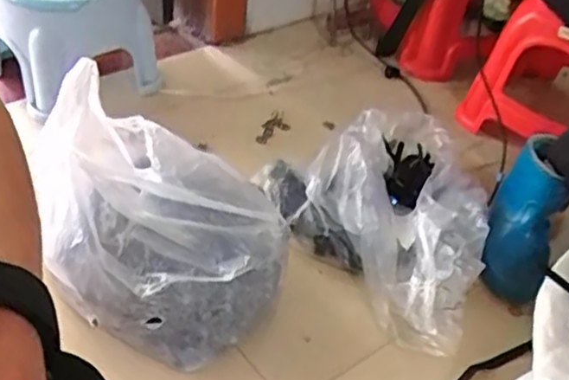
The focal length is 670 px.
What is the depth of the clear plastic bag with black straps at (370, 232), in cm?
99.2
